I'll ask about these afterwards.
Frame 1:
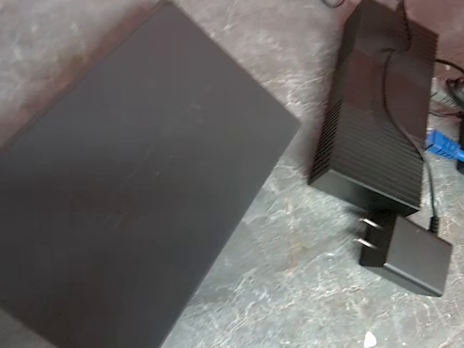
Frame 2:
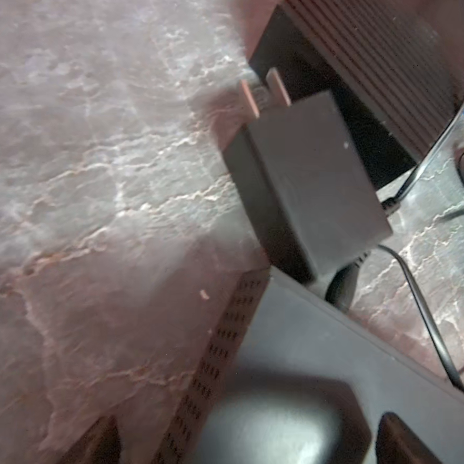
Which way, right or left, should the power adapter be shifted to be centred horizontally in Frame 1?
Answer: Left
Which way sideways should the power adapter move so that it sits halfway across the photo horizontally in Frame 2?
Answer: Left
